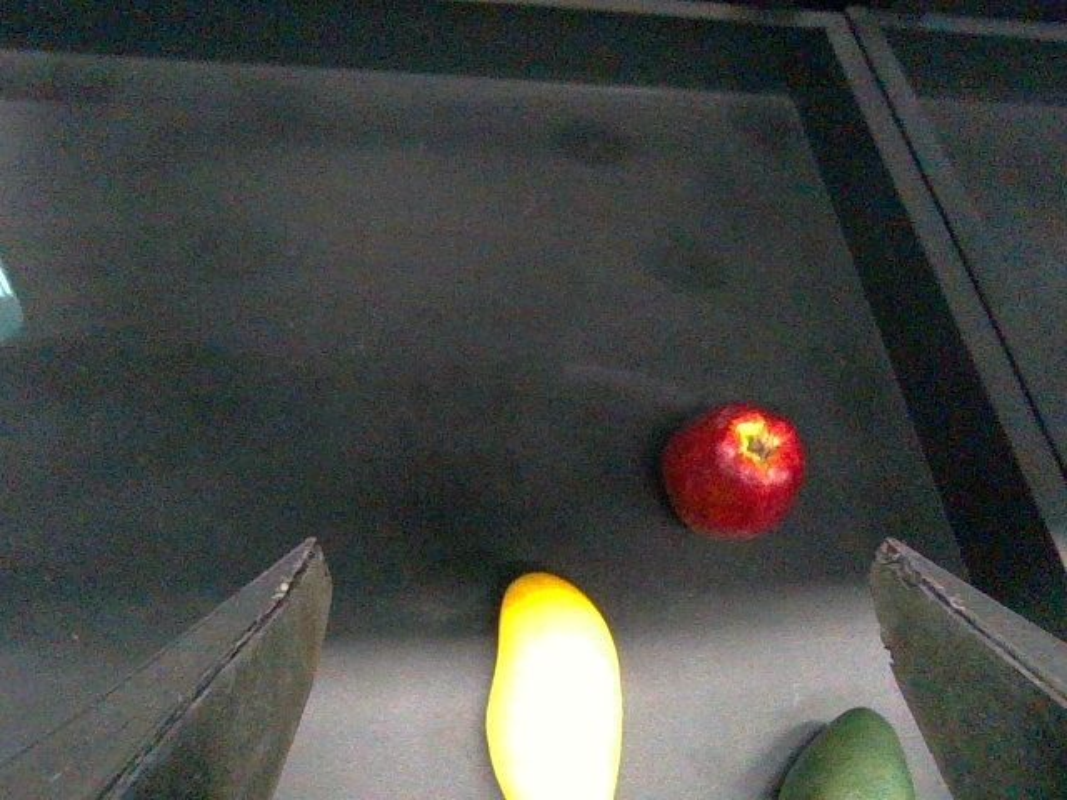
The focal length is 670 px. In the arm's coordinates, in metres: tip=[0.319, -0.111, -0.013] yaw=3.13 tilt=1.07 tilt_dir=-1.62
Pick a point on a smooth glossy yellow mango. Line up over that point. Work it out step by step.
Smooth glossy yellow mango: pixel (554, 690)
Going straight down, the gripper lands at: (507, 718)
Error right in the image ~ 0.020 m
Error up in the image ~ 0.011 m
Image right, in the arm's axes = (cos(yaw), sin(yaw)) = (cos(3.13), sin(3.13)) = (-1.000, 0.012)
Image up, in the arm's axes = (-sin(yaw), cos(yaw)) = (-0.012, -1.000)
Move = error right * image right + error up * image up = 0.020 * (-1.000, 0.012) + 0.011 * (-0.012, -1.000) = (-0.020, -0.011) m
Target = tip + move = (0.319, -0.111) + (-0.020, -0.011) = (0.299, -0.122) m
Length of the move = sqrt((-0.020)**2 + (-0.011)**2) = 0.023 m
Lined up already (within 0.02 m)? 0.023 >= 0.02, so no
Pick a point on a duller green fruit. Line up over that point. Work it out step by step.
Duller green fruit: pixel (851, 759)
Going straight down, the gripper lands at: (507, 718)
Error right in the image ~ 0.159 m
Error up in the image ~ -0.013 m
Image right, in the arm's axes = (cos(yaw), sin(yaw)) = (cos(3.13), sin(3.13)) = (-1.000, 0.012)
Image up, in the arm's axes = (-sin(yaw), cos(yaw)) = (-0.012, -1.000)
Move = error right * image right + error up * image up = 0.159 * (-1.000, 0.012) + (-0.013) * (-0.012, -1.000) = (-0.159, 0.015) m
Target = tip + move = (0.319, -0.111) + (-0.159, 0.015) = (0.160, -0.096) m
Length of the move = sqrt((-0.159)**2 + 0.015**2) = 0.160 m
Lined up already (within 0.02 m)? 0.160 >= 0.02, so no
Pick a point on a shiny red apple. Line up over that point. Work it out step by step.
Shiny red apple: pixel (734, 472)
Going straight down, the gripper lands at: (507, 718)
Error right in the image ~ 0.108 m
Error up in the image ~ 0.112 m
Image right, in the arm's axes = (cos(yaw), sin(yaw)) = (cos(3.13), sin(3.13)) = (-1.000, 0.012)
Image up, in the arm's axes = (-sin(yaw), cos(yaw)) = (-0.012, -1.000)
Move = error right * image right + error up * image up = 0.108 * (-1.000, 0.012) + 0.112 * (-0.012, -1.000) = (-0.109, -0.111) m
Target = tip + move = (0.319, -0.111) + (-0.109, -0.111) = (0.210, -0.222) m
Length of the move = sqrt((-0.109)**2 + (-0.111)**2) = 0.156 m
Lined up already (within 0.02 m)? 0.156 >= 0.02, so no
